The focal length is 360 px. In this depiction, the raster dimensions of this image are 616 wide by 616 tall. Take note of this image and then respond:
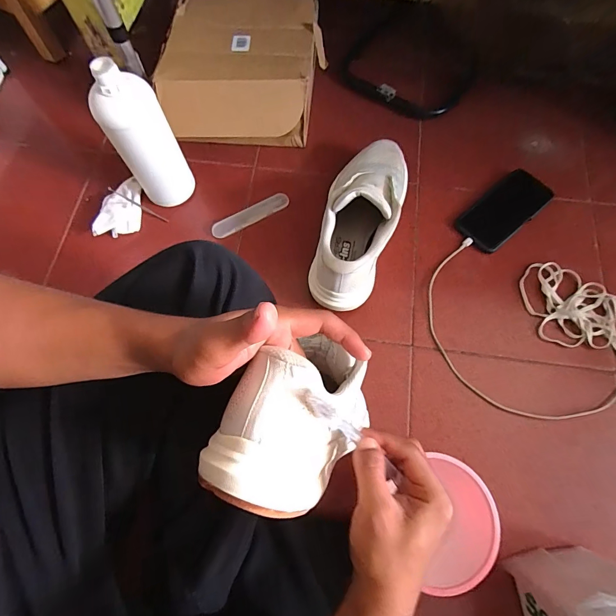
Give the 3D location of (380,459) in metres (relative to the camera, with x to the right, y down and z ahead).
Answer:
(0.054, 0.113, 0.267)

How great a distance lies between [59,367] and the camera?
0.273 m

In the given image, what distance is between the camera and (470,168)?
64.5 centimetres

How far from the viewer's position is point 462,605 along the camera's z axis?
0.433 meters

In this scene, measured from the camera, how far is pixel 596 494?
0.474 metres

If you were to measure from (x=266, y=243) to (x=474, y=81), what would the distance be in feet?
1.663

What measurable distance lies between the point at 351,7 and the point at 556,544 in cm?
94.1

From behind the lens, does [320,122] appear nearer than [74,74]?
Yes

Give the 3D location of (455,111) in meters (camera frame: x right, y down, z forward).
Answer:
(0.279, -0.372, 0.680)

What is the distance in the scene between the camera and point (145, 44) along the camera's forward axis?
31.74 inches

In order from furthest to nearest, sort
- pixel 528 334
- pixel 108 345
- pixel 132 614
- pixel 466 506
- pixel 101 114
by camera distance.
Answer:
pixel 528 334, pixel 101 114, pixel 466 506, pixel 132 614, pixel 108 345

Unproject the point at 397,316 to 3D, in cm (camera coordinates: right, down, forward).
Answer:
(14.0, 1.4, 56.1)

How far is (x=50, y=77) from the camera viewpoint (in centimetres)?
81.4

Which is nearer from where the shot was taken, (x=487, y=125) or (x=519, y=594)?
(x=519, y=594)

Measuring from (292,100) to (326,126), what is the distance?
0.128m

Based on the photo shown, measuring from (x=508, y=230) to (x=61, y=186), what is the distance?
2.572 feet

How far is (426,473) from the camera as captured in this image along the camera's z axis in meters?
0.268

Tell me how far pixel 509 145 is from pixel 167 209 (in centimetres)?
62.5

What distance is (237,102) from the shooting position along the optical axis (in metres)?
0.578

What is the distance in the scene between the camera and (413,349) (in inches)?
21.46

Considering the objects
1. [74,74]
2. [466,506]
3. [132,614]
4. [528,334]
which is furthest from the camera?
[74,74]

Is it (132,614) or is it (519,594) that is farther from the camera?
(519,594)

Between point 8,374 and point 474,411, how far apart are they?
0.534m
